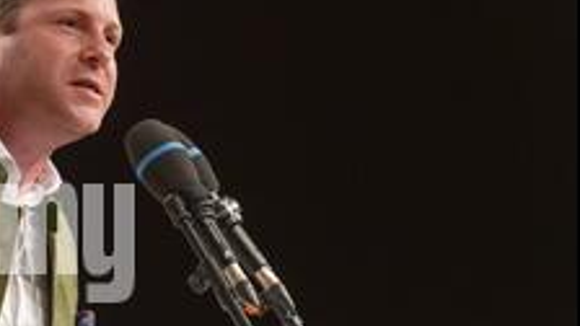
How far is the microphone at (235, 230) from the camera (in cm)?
414.5
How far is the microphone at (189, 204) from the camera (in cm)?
428.5
